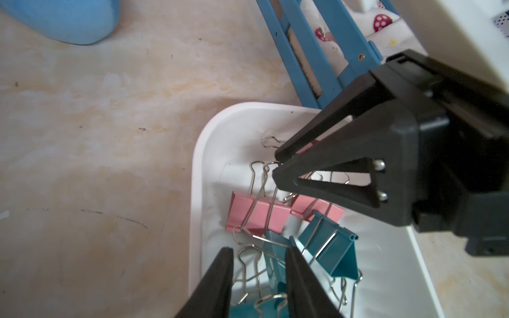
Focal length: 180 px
Prompt: quick check: the teal folding binder clip at (327, 240) left or right of the tool tip
Response: right

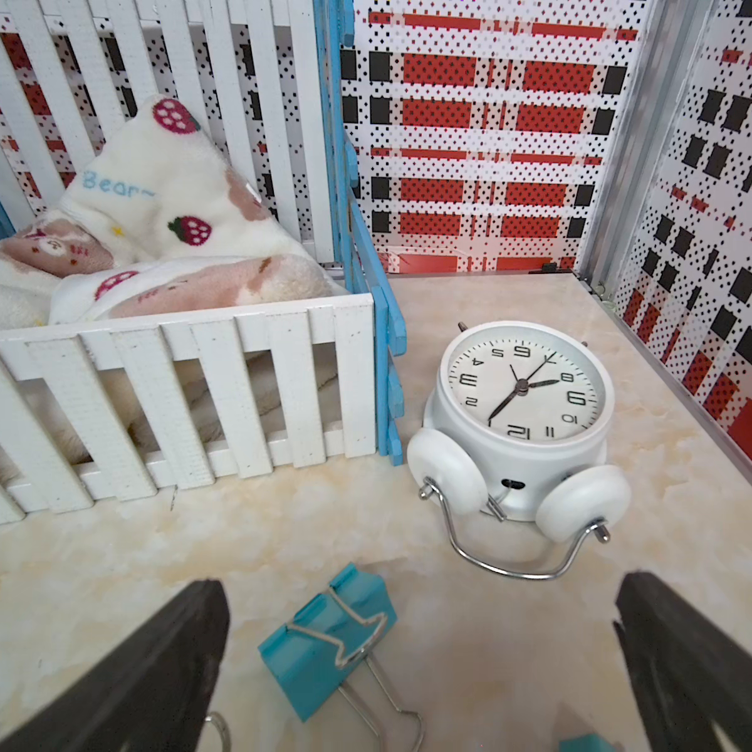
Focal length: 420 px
Prompt: quick check: the teal binder clip at (335, 630) left or right of the tool tip
Response: left

